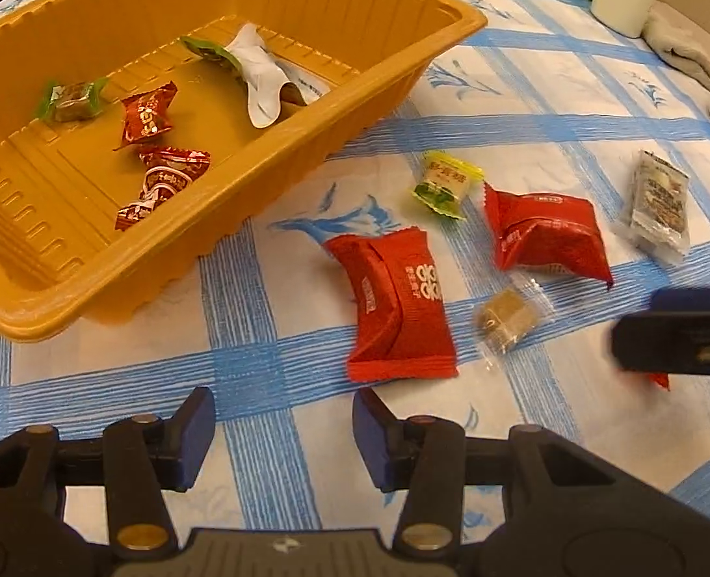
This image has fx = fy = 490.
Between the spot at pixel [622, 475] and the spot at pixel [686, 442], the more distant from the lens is the spot at pixel [686, 442].
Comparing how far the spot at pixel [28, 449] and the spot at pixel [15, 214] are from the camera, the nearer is the spot at pixel [28, 449].
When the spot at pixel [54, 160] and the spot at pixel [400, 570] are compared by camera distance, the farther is the spot at pixel [54, 160].
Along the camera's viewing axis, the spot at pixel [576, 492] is 0.069 m out.
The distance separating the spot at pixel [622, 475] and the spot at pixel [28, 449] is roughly 0.110 m.
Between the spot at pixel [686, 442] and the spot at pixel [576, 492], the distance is 0.177 m.
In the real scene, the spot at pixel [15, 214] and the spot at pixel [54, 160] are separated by 0.040 m, point to point.
